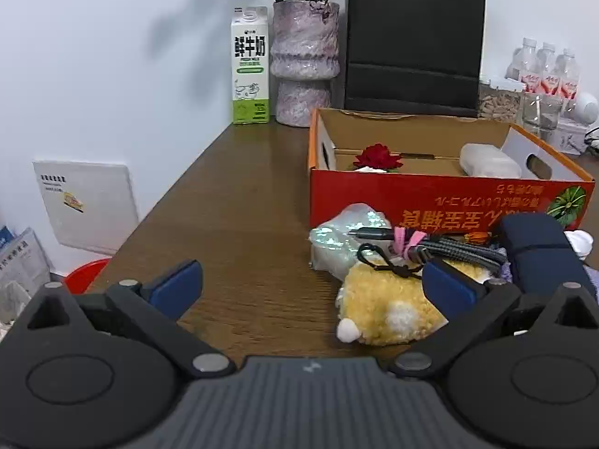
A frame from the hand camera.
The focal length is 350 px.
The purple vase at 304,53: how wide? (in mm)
It's about 128 mm across.

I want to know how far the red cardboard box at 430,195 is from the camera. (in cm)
The red cardboard box at 430,195 sits about 31.1 cm away.

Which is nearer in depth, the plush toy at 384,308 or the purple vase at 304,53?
The plush toy is closest.

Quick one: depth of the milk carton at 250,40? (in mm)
About 626 mm from the camera.

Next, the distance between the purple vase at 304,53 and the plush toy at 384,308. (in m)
It's about 0.508 m.

